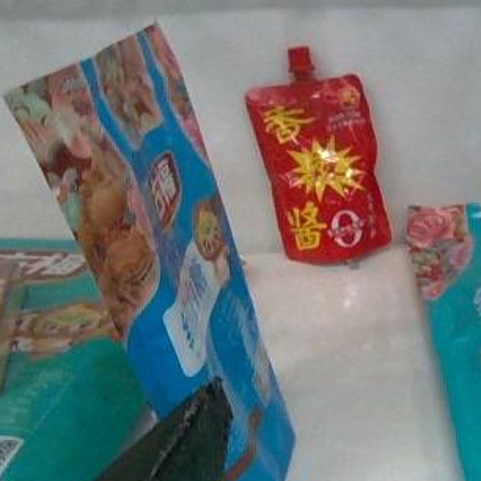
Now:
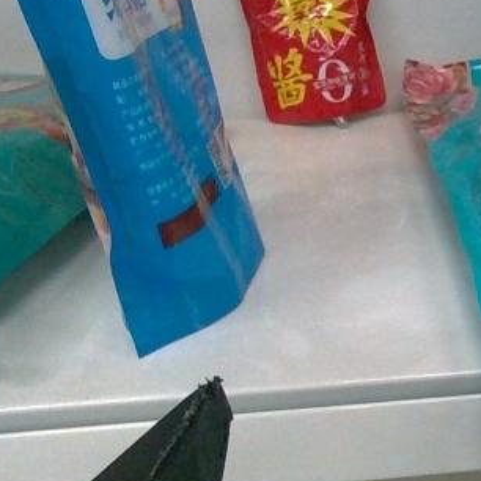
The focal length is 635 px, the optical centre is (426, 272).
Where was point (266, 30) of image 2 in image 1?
[285, 185]
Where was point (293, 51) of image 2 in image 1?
[309, 204]
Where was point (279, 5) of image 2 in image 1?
[297, 165]
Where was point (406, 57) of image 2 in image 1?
[409, 200]
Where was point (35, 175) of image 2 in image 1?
[106, 382]
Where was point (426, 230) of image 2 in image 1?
[428, 410]
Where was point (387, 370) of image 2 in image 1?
out of view
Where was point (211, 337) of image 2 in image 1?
out of view
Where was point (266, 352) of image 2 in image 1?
out of view
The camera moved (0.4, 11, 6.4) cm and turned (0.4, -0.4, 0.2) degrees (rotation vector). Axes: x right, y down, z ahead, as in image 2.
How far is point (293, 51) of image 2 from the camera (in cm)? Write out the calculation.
In image 1: (309, 204)
Lens distortion: small
Corrected for the turn = (309, 204) rotated by (-0.4, 0.4, -0.2) degrees = (313, 209)
Disparity in y = 209 − 51 = 158 px
Pixels from centre = 209 − 272 = -63 px
Depth = (focal length × move down − pixels from centre × move ahead) ÷ disparity = (635 × 11 − (-63) × 6.4) ÷ 158 = (6985 − (-403.2)) ÷ 158 = 7388.2 ÷ 158 = 46.8 cm
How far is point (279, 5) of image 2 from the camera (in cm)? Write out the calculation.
In image 1: (297, 165)
Lens distortion: small
Corrected for the turn = (297, 165) rotated by (-0.4, 0.4, -0.2) degrees = (301, 170)
Disparity in y = 170 − 5 = 165 px
Pixels from centre = 170 − 272 = -102 px
Depth = (focal length × move down − pixels from centre × move ahead) ÷ disparity = (635 × 11 − (-102) × 6.4) ÷ 165 = (6985 − (-652.8)) ÷ 165 = 7637.8 ÷ 165 = 46.3 cm
